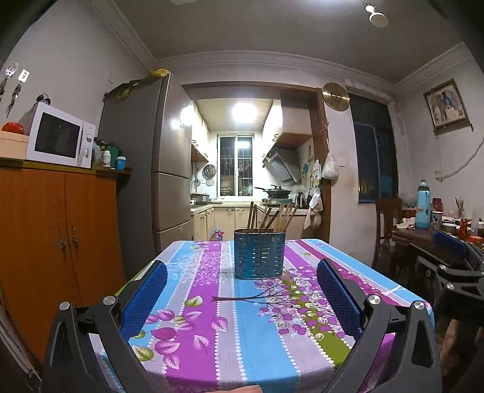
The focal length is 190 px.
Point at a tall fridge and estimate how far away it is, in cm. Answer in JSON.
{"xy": [151, 169], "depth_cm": 99.8}
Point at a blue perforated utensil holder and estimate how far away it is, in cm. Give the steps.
Location: (259, 255)
Endpoints: (234, 253), (283, 253)
Apparent span = 283 - 234 = 49 px
Real span ≈ 14.4 cm
Distance from the camera = focal length * real span / apparent span = 190 * 14.4 / 49 = 55.8 cm
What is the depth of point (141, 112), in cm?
98.9
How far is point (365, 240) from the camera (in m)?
1.72
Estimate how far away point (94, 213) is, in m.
0.73
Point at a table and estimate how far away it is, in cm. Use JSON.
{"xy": [194, 317], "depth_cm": 32.6}
